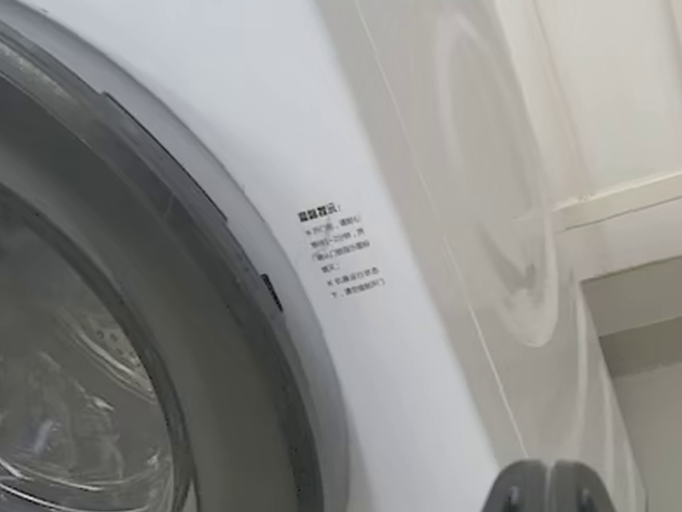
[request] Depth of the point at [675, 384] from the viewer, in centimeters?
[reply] 106.2cm
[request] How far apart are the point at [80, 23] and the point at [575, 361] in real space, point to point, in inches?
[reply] 16.5in
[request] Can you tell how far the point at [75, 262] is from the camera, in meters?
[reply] 0.421m
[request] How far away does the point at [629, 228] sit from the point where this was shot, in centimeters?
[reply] 121.2cm
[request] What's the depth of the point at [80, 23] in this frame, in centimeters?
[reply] 40.7cm
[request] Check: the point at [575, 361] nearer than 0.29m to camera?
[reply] Nope
